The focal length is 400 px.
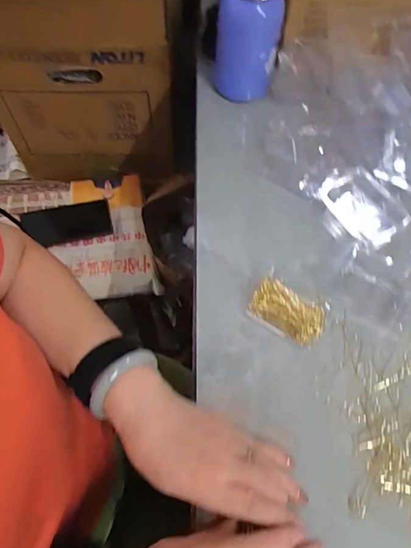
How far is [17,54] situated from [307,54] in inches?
17.26

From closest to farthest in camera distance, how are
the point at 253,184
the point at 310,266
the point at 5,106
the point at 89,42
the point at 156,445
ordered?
the point at 156,445 → the point at 310,266 → the point at 253,184 → the point at 89,42 → the point at 5,106

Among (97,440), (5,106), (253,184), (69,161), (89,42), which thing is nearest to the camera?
(97,440)

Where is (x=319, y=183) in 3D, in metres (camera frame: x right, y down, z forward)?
(0.132, -0.105, 0.468)

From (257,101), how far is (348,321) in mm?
316

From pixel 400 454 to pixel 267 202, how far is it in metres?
0.289

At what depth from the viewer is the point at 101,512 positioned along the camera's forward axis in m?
0.439

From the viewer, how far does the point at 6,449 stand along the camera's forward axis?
0.952 feet

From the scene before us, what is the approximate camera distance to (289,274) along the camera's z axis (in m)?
0.437

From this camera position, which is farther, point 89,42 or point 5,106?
point 5,106

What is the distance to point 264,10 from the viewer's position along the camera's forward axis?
1.434 feet

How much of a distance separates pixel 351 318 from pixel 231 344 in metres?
0.126

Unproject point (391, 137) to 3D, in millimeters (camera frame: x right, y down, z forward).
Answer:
(216, -158, 467)

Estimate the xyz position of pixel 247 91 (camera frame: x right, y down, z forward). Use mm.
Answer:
(55, -240, 532)

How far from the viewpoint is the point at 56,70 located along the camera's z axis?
2.162 ft

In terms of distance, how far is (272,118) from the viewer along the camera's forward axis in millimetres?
511

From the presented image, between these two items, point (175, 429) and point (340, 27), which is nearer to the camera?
point (175, 429)

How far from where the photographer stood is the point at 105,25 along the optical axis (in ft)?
1.940

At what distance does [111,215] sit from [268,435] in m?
0.544

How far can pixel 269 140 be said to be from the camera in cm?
50.0

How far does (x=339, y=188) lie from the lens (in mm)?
465

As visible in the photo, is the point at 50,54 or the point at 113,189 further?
the point at 113,189

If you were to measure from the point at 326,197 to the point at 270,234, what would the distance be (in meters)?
0.079
